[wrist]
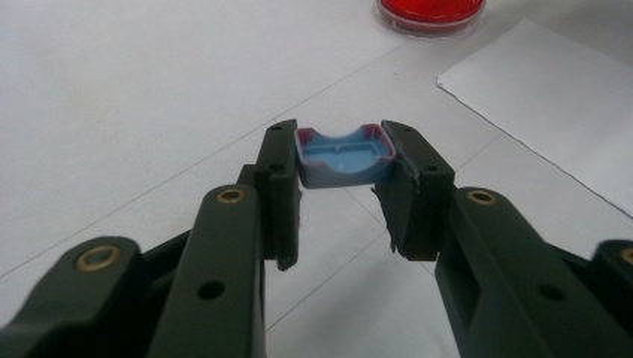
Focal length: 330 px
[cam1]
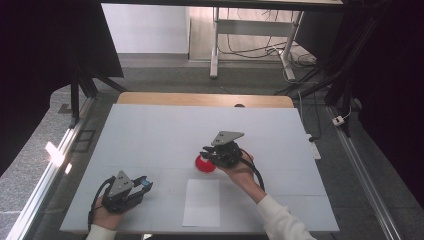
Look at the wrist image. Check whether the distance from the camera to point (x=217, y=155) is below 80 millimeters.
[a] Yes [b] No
b
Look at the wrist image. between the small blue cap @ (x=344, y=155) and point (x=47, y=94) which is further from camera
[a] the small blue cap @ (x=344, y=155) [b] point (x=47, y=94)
b
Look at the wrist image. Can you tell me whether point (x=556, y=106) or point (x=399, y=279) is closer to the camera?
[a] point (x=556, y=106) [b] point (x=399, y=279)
b
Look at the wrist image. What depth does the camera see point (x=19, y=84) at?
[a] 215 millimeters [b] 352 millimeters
a
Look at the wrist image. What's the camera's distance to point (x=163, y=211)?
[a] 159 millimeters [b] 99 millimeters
a
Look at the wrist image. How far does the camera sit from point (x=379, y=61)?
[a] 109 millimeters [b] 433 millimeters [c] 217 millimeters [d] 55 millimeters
c
